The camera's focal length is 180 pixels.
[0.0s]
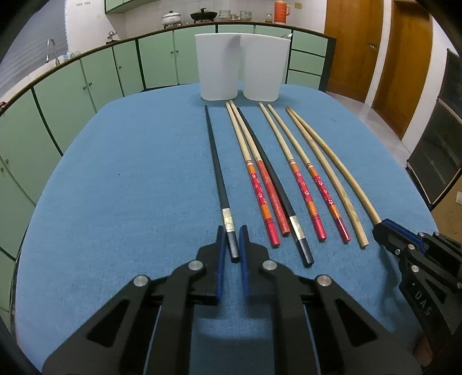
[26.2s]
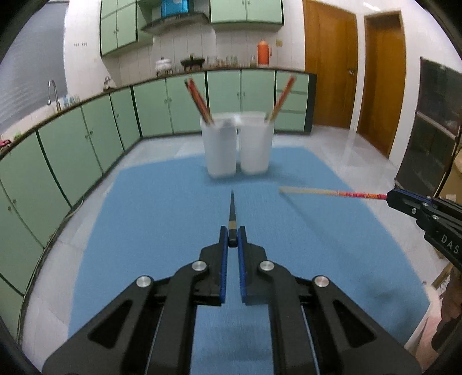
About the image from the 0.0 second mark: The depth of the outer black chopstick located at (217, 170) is 16.3 centimetres.
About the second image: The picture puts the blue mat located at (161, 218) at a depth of 29.8 centimetres.
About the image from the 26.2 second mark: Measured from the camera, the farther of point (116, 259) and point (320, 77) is point (320, 77).
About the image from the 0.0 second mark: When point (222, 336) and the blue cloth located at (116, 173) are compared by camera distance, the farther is the blue cloth located at (116, 173).
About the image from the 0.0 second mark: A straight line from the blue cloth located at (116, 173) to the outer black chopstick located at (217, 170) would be 11.6 centimetres long.
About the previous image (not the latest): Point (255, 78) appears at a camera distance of 25.1 centimetres.
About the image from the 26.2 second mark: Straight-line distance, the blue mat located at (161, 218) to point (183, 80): 185.6 centimetres.
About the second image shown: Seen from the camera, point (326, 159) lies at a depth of 150.1 centimetres.
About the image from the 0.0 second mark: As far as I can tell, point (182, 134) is 21.0 centimetres from the camera.
